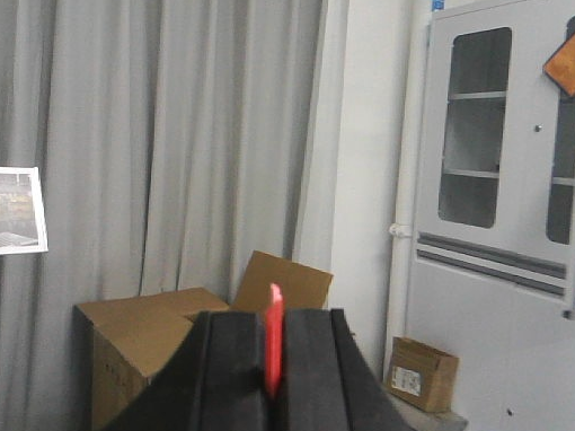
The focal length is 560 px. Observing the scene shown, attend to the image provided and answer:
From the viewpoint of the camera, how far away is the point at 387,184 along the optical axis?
87.13 inches

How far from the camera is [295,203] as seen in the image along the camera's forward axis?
6.883 ft

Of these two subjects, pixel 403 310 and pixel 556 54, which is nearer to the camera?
pixel 556 54

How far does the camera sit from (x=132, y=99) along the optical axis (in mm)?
1769

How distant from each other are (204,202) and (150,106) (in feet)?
1.25

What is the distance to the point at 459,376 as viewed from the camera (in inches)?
75.20

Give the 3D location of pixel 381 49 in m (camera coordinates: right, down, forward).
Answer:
(0.359, -0.637, 2.136)

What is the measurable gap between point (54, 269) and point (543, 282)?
1.46 metres

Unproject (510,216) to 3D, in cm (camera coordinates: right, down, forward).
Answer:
(67.6, 0.1, 172.4)

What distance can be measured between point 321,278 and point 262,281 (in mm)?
282

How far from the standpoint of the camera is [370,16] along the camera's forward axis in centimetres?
210.1

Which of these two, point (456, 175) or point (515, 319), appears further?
point (456, 175)

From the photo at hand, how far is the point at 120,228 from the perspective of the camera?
182.5 centimetres

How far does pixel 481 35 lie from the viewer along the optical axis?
181.4 cm

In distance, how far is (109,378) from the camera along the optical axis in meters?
1.51

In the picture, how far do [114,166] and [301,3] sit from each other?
0.88 metres

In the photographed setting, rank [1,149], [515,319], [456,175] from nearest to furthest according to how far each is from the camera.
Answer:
[1,149], [515,319], [456,175]
